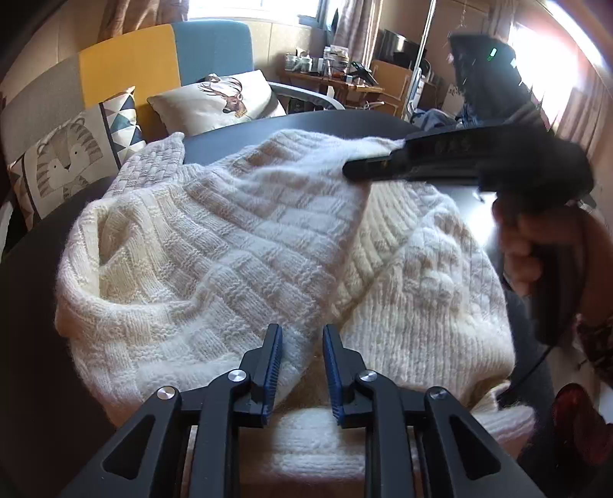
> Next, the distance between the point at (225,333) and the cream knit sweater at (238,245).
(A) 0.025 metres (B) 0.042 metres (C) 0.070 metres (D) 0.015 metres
(C)
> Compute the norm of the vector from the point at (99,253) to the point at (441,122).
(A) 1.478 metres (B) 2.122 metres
(A)
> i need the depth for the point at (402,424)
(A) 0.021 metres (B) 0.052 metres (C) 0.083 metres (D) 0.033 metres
(B)
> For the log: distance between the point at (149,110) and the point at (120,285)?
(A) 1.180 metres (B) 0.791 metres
(B)
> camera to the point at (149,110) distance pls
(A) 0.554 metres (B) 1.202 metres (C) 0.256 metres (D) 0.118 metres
(A)
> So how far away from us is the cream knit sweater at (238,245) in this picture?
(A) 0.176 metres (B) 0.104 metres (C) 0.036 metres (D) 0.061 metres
(A)
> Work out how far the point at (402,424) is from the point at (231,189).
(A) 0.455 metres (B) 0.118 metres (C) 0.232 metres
(C)
